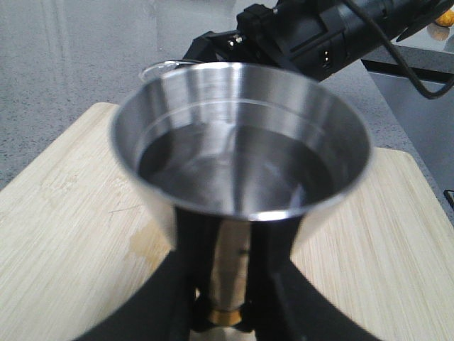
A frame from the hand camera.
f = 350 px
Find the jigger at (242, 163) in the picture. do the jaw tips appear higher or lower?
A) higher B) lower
B
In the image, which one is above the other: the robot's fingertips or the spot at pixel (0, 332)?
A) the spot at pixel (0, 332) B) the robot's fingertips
B
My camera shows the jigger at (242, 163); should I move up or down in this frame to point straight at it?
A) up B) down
A
